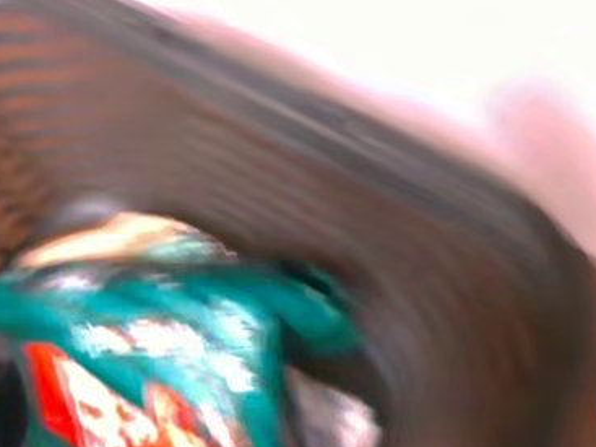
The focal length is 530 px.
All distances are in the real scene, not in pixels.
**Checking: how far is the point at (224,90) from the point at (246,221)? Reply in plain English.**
Approximately 5.0 in.

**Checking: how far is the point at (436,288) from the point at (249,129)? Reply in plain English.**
Approximately 6.0 in.

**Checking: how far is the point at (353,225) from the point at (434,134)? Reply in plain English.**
Approximately 8.8 in.

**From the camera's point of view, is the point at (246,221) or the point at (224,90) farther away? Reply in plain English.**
It's the point at (246,221).

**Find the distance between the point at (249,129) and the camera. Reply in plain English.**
Looks like 12.5 in.

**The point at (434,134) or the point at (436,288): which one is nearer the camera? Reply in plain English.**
The point at (436,288), by the look of it.

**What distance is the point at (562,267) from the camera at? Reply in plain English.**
The camera is 9.8 in from the point at (562,267).

